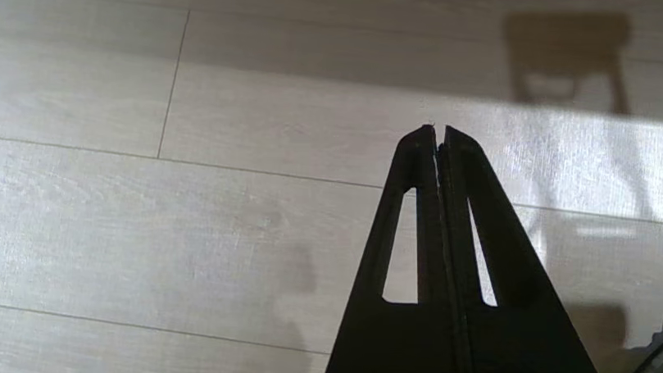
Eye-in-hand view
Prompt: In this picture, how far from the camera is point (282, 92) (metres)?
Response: 0.666 m.

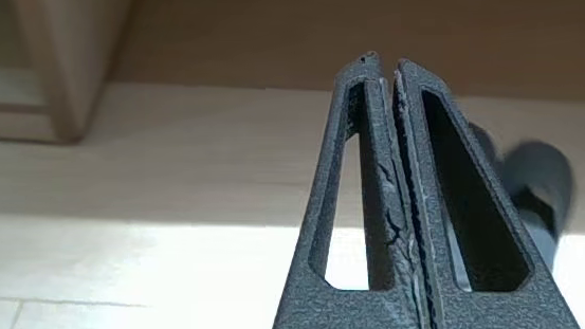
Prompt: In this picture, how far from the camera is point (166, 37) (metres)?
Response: 1.160 m.

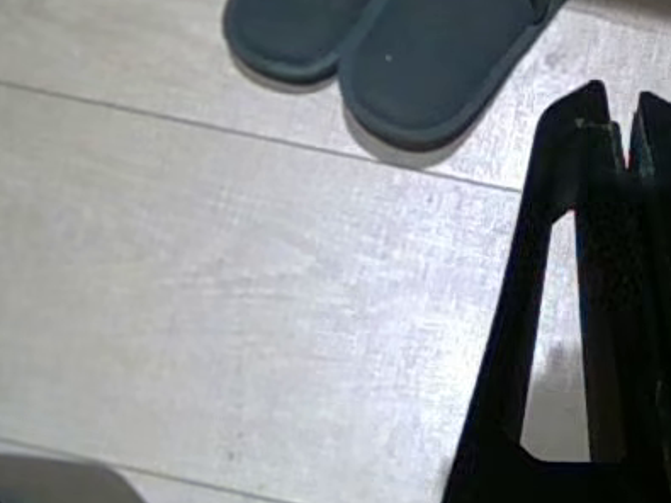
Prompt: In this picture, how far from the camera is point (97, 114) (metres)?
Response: 0.670 m.

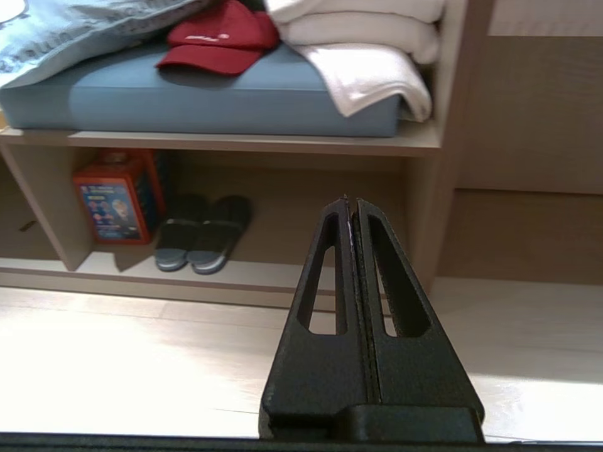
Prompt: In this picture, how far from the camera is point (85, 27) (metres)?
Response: 0.688 m.

